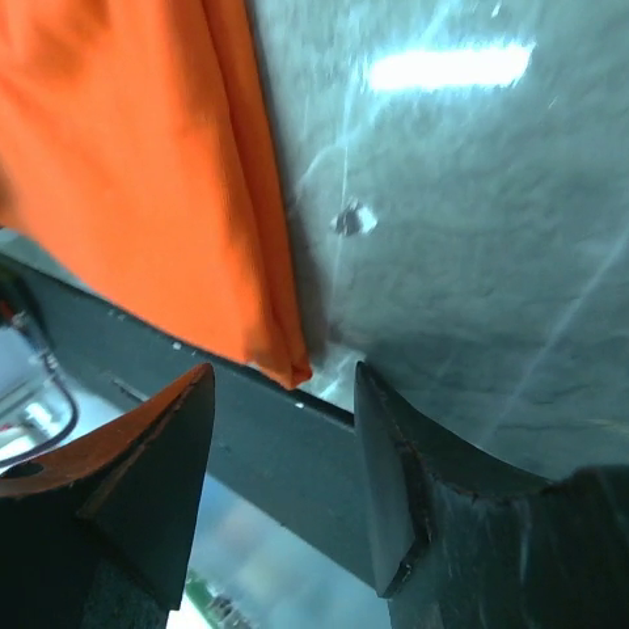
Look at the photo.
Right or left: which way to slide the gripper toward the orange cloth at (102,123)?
left
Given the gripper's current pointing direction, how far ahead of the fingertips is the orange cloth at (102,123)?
2 in
